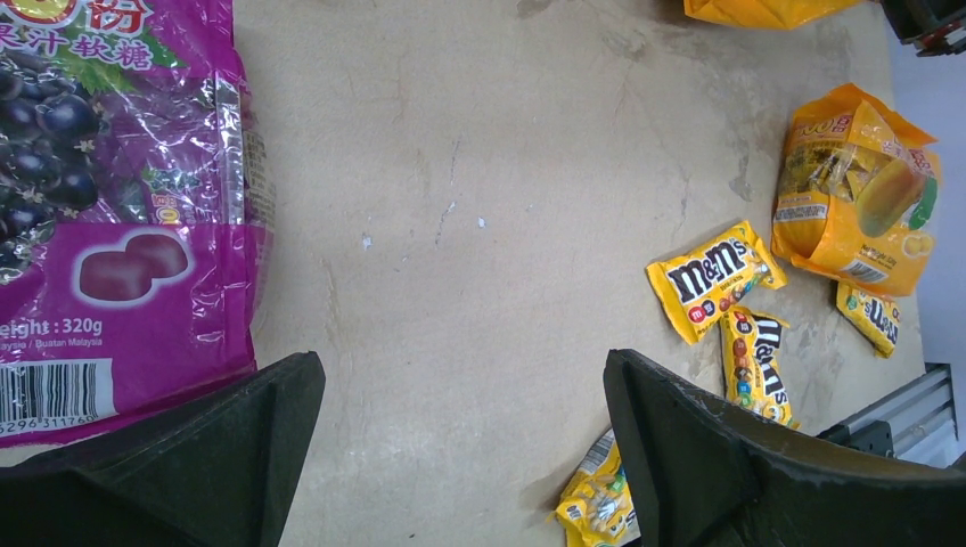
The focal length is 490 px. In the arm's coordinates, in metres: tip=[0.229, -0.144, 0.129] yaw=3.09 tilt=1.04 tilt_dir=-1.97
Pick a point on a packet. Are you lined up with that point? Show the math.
Packet: pixel (702, 279)
Spot straight below the gripper: (356, 348)
Gap right in the image ~ 0.249 m
Gap up in the image ~ 0.048 m
Image right, in the arm's axes = (cos(yaw), sin(yaw)) = (cos(3.09), sin(3.09)) = (-0.999, 0.052)
Image up, in the arm's axes = (-sin(yaw), cos(yaw)) = (-0.052, -0.999)
Move = gap right * image right + gap up * image up = 0.249 * (-0.999, 0.052) + 0.048 * (-0.052, -0.999) = (-0.251, -0.035) m
New position = tip + move = (0.229, -0.144) + (-0.251, -0.035) = (-0.022, -0.179) m
Distance to move = sqrt((-0.251)**2 + (-0.035)**2) = 0.253 m
Lined up (within 0.02 m)? 0.253 >= 0.02, so no
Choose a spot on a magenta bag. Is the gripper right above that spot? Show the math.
Magenta bag: pixel (139, 193)
Spot straight below the gripper: (356, 348)
Gap right in the image ~ -0.091 m
Gap up in the image ~ 0.053 m
Image right, in the arm's axes = (cos(yaw), sin(yaw)) = (cos(3.09), sin(3.09)) = (-0.999, 0.052)
Image up, in the arm's axes = (-sin(yaw), cos(yaw)) = (-0.052, -0.999)
Move = gap right * image right + gap up * image up = -0.091 * (-0.999, 0.052) + 0.053 * (-0.052, -0.999) = (0.088, -0.058) m
New position = tip + move = (0.229, -0.144) + (0.088, -0.058) = (0.317, -0.202) m
Distance to move = sqrt(0.088**2 + (-0.058)**2) = 0.105 m
Lined up (within 0.02 m)? 0.105 >= 0.02, so no
